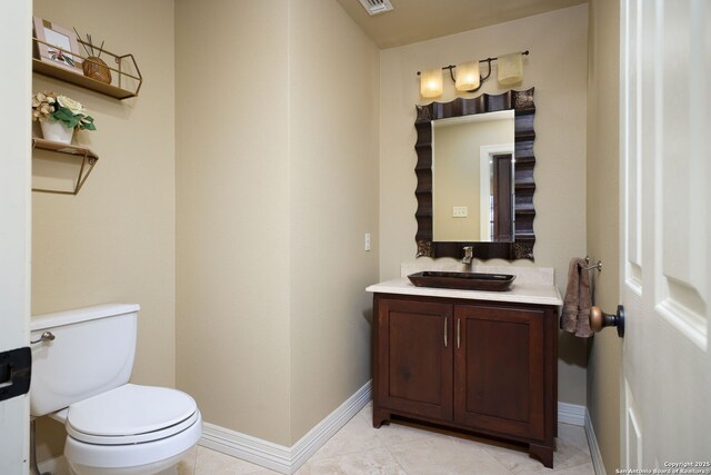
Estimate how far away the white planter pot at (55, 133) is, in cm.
164.8
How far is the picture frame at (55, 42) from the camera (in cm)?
167.4
